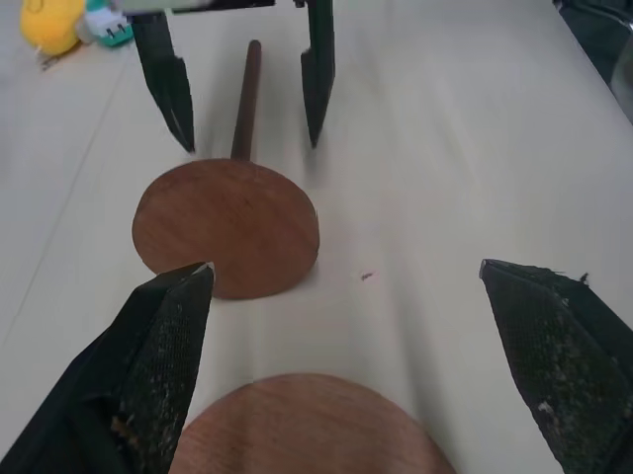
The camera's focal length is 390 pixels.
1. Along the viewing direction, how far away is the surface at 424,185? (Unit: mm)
Approx. 241 mm
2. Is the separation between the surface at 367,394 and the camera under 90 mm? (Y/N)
N
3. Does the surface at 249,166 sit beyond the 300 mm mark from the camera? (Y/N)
N
